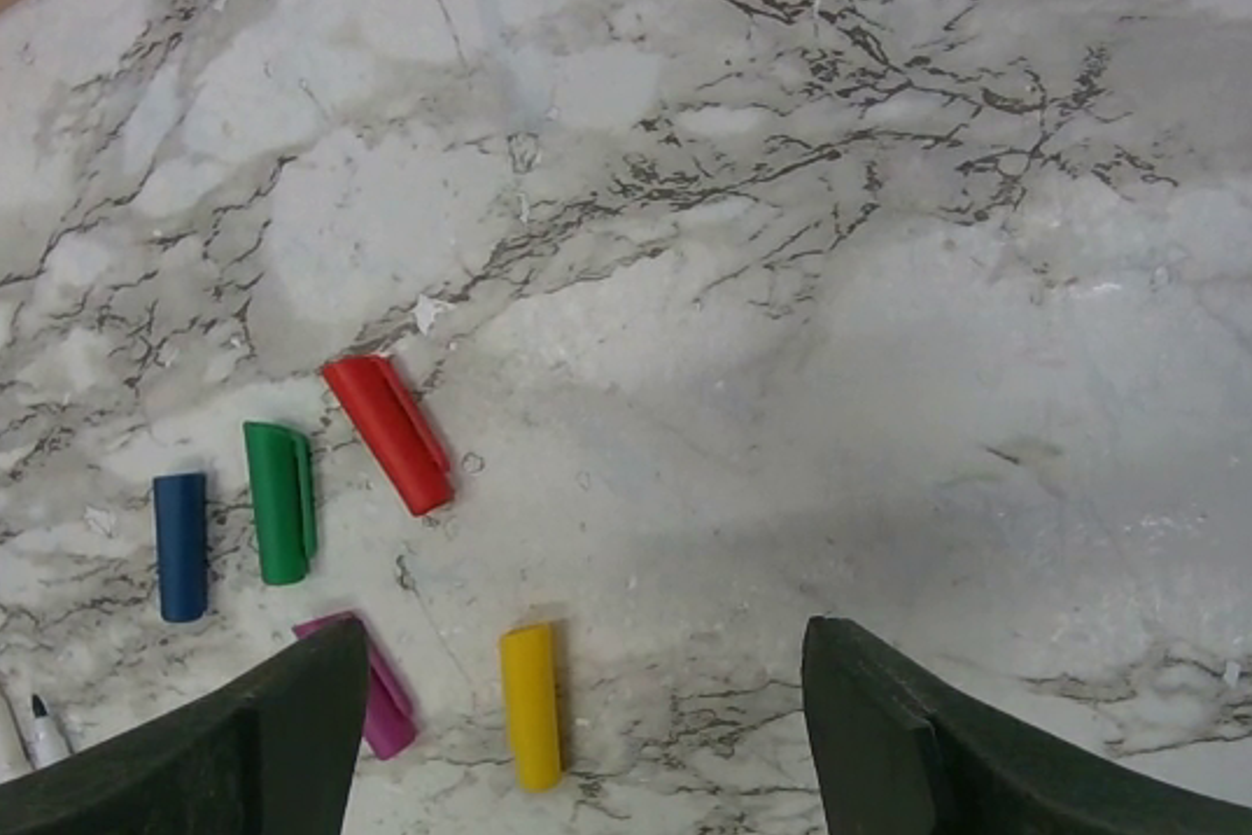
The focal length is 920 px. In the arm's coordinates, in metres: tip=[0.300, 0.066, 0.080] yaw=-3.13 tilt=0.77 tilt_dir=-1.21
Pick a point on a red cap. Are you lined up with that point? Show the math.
Red cap: pixel (371, 390)
Spot straight below the gripper: (684, 556)
Gap right in the picture ≈ -0.074 m
Gap up in the picture ≈ 0.038 m
Picture right, in the arm's axes = (cos(yaw), sin(yaw)) = (cos(-3.13), sin(-3.13)) = (-1.000, -0.012)
Picture up, in the arm's axes = (-sin(yaw), cos(yaw)) = (0.012, -1.000)
Move = gap right × picture right + gap up × picture up = -0.074 × (-1.000, -0.012) + 0.038 × (0.012, -1.000) = (0.074, -0.037) m
New position = tip + move = (0.300, 0.066) + (0.074, -0.037) = (0.374, 0.029) m
Distance to move = √(0.074² + (-0.037)²) = 0.083 m
Lined up (within 0.02 m)? 0.083 ≥ 0.02, so no
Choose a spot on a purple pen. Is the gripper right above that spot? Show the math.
Purple pen: pixel (385, 714)
Spot straight below the gripper: (684, 556)
Gap right in the picture ≈ -0.078 m
Gap up in the picture ≈ -0.045 m
Picture right, in the arm's axes = (cos(yaw), sin(yaw)) = (cos(-3.13), sin(-3.13)) = (-1.000, -0.012)
Picture up, in the arm's axes = (-sin(yaw), cos(yaw)) = (0.012, -1.000)
Move = gap right × picture right + gap up × picture up = -0.078 × (-1.000, -0.012) + (-0.045) × (0.012, -1.000) = (0.077, 0.046) m
New position = tip + move = (0.300, 0.066) + (0.077, 0.046) = (0.377, 0.112) m
Distance to move = √(0.077² + 0.046²) = 0.090 m
Lined up (within 0.02 m)? 0.090 ≥ 0.02, so no
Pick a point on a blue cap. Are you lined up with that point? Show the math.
Blue cap: pixel (180, 495)
Spot straight below the gripper: (684, 556)
Gap right in the picture ≈ -0.134 m
Gap up in the picture ≈ 0.011 m
Picture right, in the arm's axes = (cos(yaw), sin(yaw)) = (cos(-3.13), sin(-3.13)) = (-1.000, -0.012)
Picture up, in the arm's axes = (-sin(yaw), cos(yaw)) = (0.012, -1.000)
Move = gap right × picture right + gap up × picture up = -0.134 × (-1.000, -0.012) + 0.011 × (0.012, -1.000) = (0.134, -0.009) m
New position = tip + move = (0.300, 0.066) + (0.134, -0.009) = (0.434, 0.057) m
Distance to move = √(0.134² + (-0.009)²) = 0.134 m
Lined up (within 0.02 m)? 0.134 ≥ 0.02, so no
